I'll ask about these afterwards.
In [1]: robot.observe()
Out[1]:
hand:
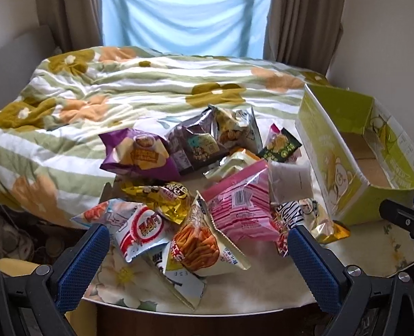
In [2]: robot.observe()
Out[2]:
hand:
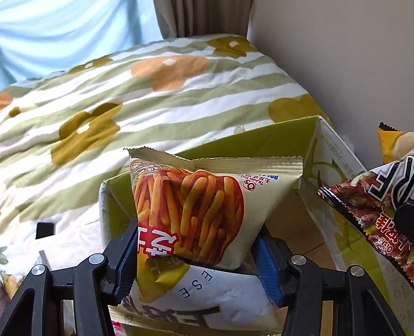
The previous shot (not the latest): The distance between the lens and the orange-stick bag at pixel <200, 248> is 9 in.
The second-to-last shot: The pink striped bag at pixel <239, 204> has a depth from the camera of 11 in.
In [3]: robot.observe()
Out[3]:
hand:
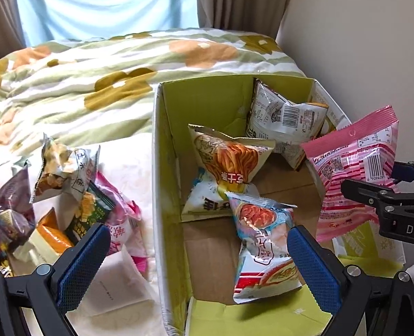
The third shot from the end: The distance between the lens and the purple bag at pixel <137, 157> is 13 in.
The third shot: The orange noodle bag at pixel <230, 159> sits 10 in from the camera.
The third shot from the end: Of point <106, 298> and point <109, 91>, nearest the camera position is point <106, 298>.
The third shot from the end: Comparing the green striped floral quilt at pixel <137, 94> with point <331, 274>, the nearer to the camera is point <331, 274>.
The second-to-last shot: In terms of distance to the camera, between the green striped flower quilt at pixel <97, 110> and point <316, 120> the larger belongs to the green striped flower quilt at pixel <97, 110>.
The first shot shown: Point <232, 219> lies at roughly 11 in from the camera.
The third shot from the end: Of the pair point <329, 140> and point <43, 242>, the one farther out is point <43, 242>.
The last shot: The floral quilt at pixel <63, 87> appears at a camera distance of 28 in.
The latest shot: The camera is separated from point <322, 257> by 3 in.
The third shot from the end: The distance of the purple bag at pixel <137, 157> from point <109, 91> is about 34 in.
